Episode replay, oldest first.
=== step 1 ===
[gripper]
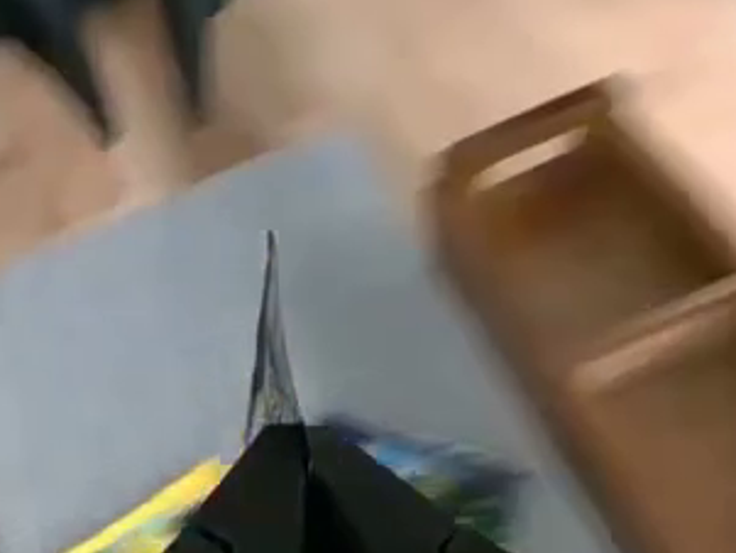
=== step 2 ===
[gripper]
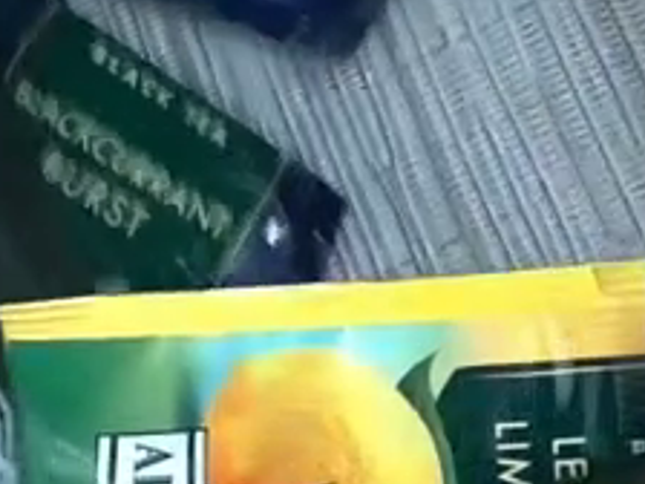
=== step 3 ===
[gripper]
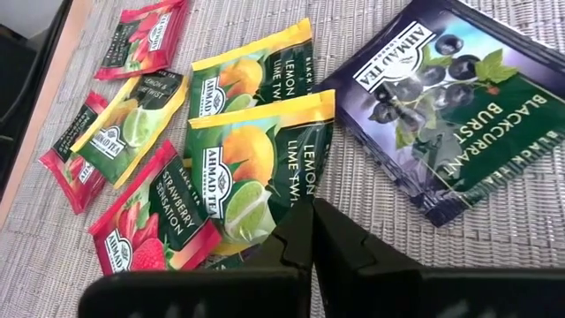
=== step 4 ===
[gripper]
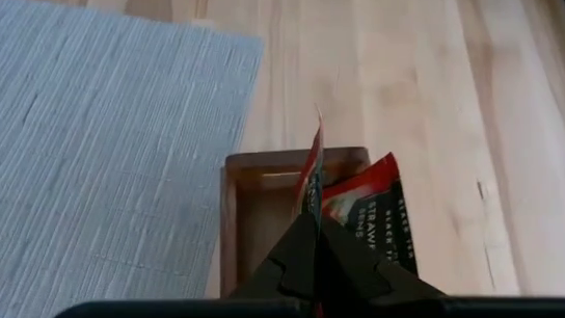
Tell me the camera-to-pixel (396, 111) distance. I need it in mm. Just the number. 244
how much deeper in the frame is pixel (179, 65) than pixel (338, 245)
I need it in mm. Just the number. 177
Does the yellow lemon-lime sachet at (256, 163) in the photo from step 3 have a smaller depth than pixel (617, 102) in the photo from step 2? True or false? False
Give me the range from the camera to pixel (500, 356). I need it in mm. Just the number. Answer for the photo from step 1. 310
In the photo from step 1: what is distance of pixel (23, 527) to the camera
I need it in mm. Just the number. 285
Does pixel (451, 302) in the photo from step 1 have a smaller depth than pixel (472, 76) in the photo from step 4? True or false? False
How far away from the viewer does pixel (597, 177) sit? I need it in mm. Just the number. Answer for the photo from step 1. 320
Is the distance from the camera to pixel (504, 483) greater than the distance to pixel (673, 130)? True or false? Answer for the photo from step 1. False
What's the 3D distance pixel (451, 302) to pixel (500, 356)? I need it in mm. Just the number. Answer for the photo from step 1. 31
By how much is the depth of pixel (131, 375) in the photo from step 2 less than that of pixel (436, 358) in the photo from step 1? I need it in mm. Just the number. 201
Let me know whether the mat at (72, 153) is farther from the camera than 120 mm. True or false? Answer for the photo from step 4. True
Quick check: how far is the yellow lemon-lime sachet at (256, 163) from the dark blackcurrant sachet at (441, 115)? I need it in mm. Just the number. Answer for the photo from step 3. 76
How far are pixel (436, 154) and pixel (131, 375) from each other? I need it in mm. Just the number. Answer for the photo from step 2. 43
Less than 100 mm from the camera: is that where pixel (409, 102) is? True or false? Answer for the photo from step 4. False
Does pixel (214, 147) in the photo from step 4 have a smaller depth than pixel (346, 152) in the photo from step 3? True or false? False
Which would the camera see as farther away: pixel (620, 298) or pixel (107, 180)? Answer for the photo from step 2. pixel (107, 180)
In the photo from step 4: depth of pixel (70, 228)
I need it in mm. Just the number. 208
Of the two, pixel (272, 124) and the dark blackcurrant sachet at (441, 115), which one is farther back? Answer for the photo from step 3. pixel (272, 124)
